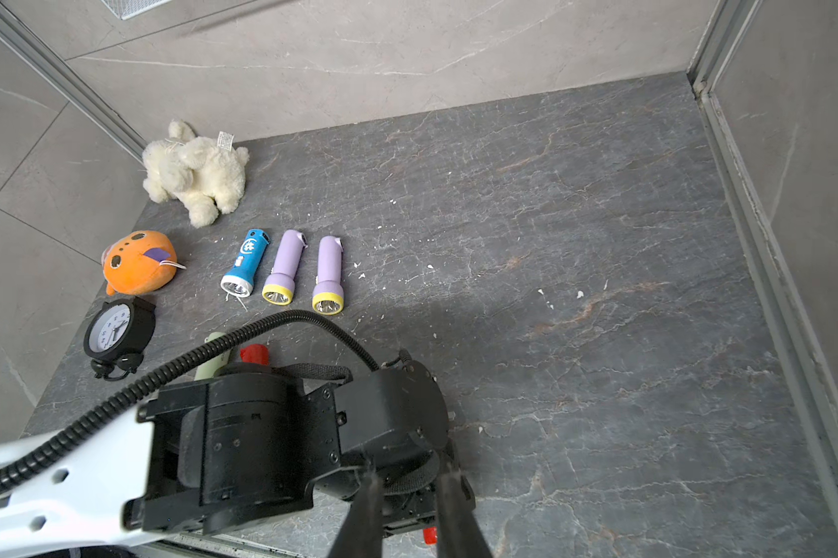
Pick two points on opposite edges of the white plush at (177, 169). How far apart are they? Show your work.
Real size ≈ 21.3 cm
Edge pixels: (142, 155), (241, 196)
Size in pixels = √((241 - 142)² + (196 - 155)²) = 107 px
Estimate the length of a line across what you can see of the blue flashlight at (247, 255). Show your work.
Real size ≈ 11.7 cm
Edge pixels: (233, 295), (257, 229)
Size in pixels = √((257 - 233)² + (295 - 229)²) = 70 px
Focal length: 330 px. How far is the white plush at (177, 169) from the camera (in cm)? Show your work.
Depth = focal length × real size / size in pixels = 330 × 21.3 / 107 = 65.7 cm
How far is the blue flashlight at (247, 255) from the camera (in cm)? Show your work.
Depth = focal length × real size / size in pixels = 330 × 11.7 / 70 = 55.2 cm
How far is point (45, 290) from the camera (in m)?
0.679
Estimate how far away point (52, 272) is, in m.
0.690
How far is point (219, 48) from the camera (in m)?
0.617
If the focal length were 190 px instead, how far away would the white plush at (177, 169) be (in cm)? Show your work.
Depth = focal length × real size / size in pixels = 190 × 21.3 / 107 = 37.8 cm
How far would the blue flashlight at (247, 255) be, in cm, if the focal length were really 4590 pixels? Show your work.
Depth = focal length × real size / size in pixels = 4590 × 11.7 / 70 = 767.2 cm
